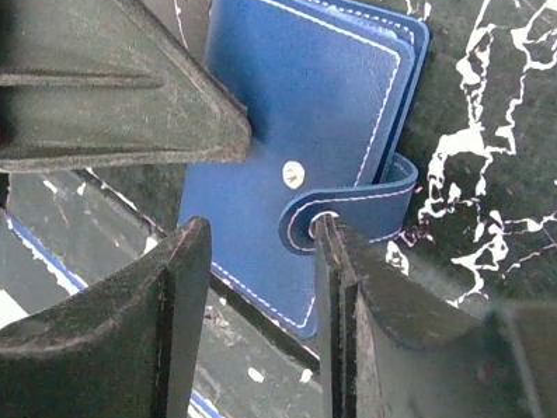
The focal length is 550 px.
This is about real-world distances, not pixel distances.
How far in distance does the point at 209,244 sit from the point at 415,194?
0.07 meters

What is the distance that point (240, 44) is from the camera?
177mm

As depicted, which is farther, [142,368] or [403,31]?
[403,31]

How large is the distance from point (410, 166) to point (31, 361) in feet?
0.46

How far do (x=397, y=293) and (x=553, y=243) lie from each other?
0.295 feet

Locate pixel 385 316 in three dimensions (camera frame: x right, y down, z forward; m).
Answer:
(0.015, 0.015, 0.079)

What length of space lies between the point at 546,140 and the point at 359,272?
0.08 metres

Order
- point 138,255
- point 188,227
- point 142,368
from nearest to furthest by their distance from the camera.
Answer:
point 142,368
point 188,227
point 138,255

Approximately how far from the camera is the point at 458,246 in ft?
0.57

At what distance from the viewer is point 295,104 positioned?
0.560 ft

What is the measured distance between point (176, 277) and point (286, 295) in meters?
0.10

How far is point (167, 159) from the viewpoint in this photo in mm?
165

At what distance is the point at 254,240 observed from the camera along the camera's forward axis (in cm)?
19.7

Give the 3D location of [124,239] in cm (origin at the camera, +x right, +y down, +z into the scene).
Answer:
(-7.7, 1.5, 28.0)

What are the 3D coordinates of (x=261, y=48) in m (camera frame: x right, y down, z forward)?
(-0.005, -0.051, 0.172)

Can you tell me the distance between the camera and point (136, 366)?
0.256 feet

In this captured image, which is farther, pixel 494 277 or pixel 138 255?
pixel 138 255

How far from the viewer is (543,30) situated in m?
0.14

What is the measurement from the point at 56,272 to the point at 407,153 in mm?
226

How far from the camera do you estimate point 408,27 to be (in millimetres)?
158

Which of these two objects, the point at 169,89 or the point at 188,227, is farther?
the point at 169,89

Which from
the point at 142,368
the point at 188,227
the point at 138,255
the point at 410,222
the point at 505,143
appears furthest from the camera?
the point at 138,255

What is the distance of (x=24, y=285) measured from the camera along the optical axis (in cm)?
34.6
